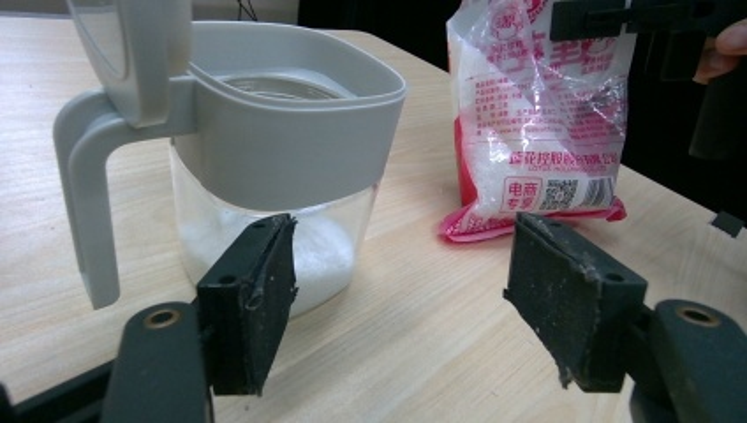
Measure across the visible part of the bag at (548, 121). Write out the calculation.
Physical size: about 11.0 cm
Endpoints: (454, 118), (625, 125)
Size in pixels = sqrt((625 - 454)^2 + (125 - 118)^2) = 171 px
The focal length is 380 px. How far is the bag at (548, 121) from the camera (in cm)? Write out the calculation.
Distance = focal length * physical size / size in pixels = 380 * 11.0 / 171 = 24.4 cm
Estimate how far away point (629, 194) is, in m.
0.370
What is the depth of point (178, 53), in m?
0.077
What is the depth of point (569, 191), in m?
0.247
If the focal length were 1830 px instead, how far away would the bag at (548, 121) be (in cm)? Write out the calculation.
Distance = focal length * physical size / size in pixels = 1830 * 11.0 / 171 = 117.7 cm
